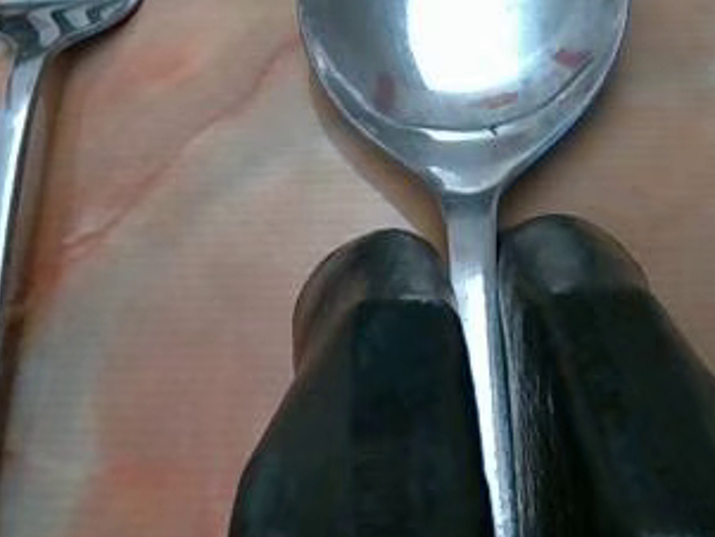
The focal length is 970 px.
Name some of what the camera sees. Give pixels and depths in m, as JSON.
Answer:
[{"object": "fork", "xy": [8, 167], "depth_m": 0.117}]

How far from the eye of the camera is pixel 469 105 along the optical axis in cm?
12.2

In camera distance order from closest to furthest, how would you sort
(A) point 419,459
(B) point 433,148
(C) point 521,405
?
(A) point 419,459 < (C) point 521,405 < (B) point 433,148

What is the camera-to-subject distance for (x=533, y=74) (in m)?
0.123

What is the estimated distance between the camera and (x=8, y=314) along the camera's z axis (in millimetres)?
113

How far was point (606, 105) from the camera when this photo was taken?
0.120 metres

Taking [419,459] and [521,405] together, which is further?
[521,405]

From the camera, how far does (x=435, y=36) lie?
0.410 feet

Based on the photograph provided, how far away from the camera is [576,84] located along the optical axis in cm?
12.3

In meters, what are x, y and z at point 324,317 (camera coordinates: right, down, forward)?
(-0.003, 0.005, 0.095)

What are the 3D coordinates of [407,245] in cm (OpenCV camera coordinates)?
(0.5, -0.2, 10.4)

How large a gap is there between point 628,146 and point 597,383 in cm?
4.8

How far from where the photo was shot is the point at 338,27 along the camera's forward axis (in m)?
0.129

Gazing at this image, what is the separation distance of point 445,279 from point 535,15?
4.3cm

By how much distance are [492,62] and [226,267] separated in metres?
0.043

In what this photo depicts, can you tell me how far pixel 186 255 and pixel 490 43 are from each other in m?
0.048

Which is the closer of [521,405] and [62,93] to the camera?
[521,405]

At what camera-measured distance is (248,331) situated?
0.107 m
